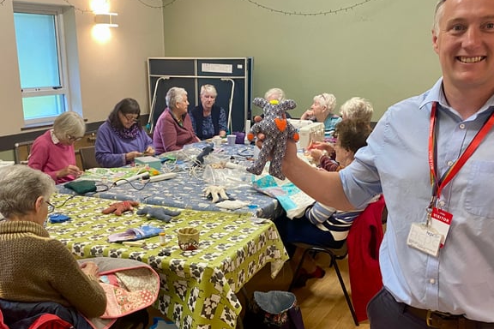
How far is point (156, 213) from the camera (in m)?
2.342
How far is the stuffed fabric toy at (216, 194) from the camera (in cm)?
265.8
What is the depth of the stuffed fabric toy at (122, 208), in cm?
244.5
